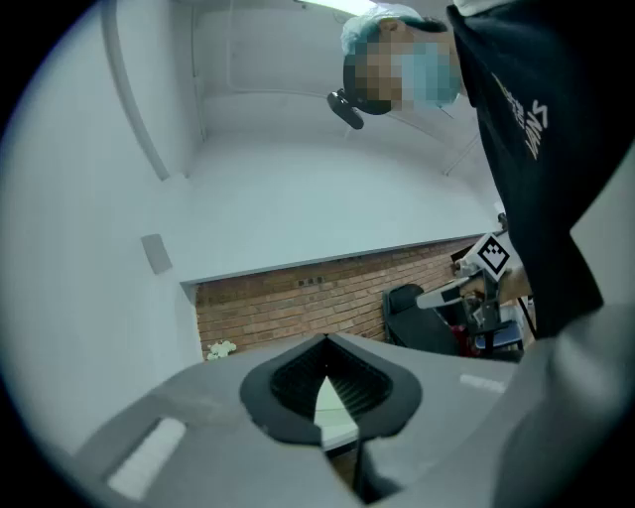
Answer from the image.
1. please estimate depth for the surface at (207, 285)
0.856 m
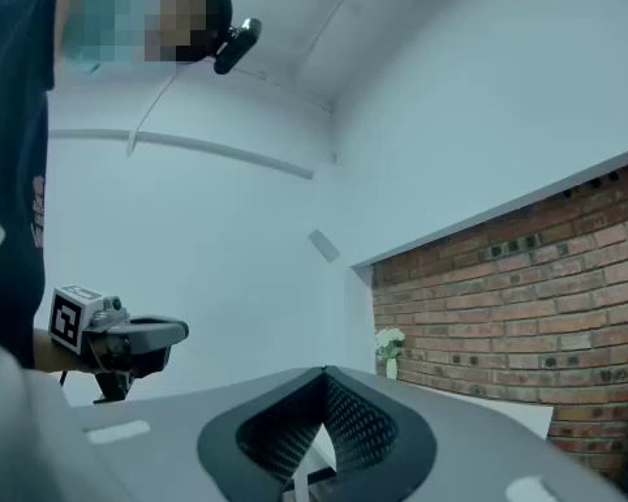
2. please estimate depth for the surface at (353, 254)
1.144 m
